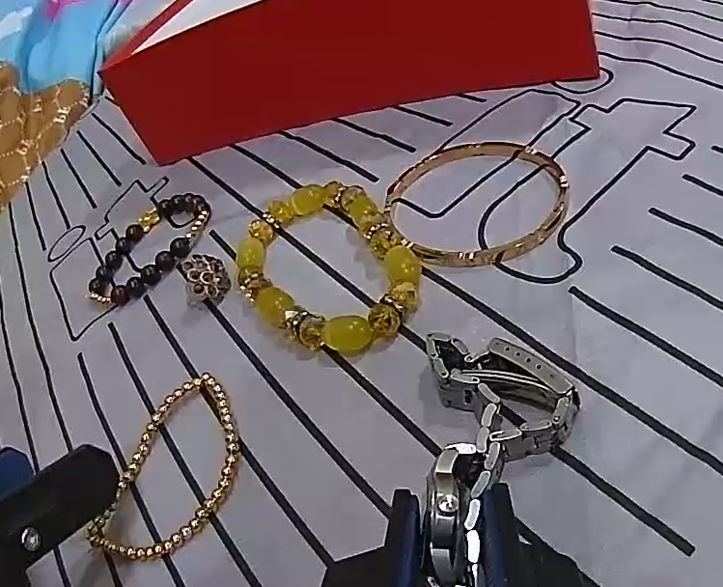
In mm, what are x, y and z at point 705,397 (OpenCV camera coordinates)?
(77, 22, 118)

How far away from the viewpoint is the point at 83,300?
253mm

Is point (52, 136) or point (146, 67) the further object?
point (52, 136)

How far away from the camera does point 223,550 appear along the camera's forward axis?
14.3 cm

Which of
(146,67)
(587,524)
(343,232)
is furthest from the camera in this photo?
(146,67)

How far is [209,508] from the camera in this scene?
151mm

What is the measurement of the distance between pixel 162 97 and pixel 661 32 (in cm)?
23.3

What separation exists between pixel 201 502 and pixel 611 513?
0.355 ft

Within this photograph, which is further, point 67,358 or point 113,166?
point 113,166

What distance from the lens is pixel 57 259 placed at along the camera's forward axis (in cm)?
29.4

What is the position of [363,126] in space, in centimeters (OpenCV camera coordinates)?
(-0.1, -7.1, 25.0)

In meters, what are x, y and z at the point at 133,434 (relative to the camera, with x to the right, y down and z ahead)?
(-0.077, 0.044, 0.185)

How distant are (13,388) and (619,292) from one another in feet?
0.808

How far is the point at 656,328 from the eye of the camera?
13.5cm

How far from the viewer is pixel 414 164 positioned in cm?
21.6

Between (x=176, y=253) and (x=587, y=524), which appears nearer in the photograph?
(x=587, y=524)

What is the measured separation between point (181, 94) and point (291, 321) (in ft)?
0.504

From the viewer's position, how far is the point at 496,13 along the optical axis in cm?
20.6

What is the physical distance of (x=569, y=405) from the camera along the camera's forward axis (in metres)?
0.125

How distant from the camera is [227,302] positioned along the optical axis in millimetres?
208

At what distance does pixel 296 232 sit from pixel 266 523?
0.359 feet

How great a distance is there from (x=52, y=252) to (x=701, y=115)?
1.038 feet

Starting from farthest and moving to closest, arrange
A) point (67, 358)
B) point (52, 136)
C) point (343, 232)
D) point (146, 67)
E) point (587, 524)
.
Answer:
point (52, 136), point (146, 67), point (67, 358), point (343, 232), point (587, 524)
